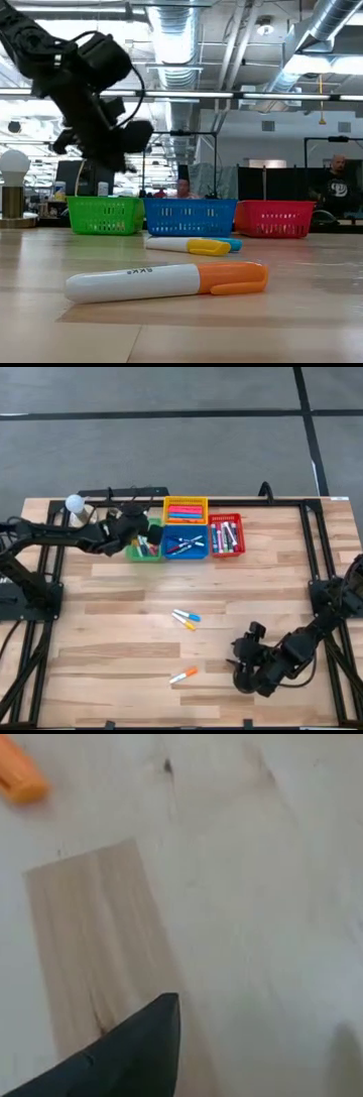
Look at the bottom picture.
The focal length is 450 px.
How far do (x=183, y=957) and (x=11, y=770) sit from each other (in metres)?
0.088

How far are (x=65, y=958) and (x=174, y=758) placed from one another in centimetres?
8.2

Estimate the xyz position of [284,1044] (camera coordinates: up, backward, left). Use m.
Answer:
(-0.035, -0.119, -0.028)

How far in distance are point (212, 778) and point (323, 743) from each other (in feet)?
0.142

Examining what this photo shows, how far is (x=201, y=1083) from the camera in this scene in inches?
4.63

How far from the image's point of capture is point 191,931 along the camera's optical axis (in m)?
0.136

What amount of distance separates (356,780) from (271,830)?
0.120ft

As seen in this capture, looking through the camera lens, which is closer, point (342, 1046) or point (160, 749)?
point (342, 1046)

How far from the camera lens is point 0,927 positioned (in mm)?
146

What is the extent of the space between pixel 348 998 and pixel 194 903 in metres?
0.054

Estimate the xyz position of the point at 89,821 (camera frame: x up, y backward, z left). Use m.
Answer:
(0.032, -0.158, 0.030)

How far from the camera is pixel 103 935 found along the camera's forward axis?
5.50 inches

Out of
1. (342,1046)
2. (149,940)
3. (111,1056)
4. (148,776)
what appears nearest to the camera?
(111,1056)

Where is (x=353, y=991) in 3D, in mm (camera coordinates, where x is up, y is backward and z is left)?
(-22, -122, -49)

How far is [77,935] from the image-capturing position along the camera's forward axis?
0.462 feet

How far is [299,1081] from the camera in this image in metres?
0.114

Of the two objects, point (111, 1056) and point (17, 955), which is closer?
point (111, 1056)

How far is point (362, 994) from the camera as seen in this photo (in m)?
0.121

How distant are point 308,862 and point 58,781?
94 mm

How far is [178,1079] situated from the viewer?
0.119m

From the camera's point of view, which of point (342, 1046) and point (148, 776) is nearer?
point (342, 1046)

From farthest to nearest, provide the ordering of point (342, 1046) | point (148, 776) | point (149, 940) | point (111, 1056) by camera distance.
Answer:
point (148, 776)
point (149, 940)
point (342, 1046)
point (111, 1056)

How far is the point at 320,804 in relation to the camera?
149 mm
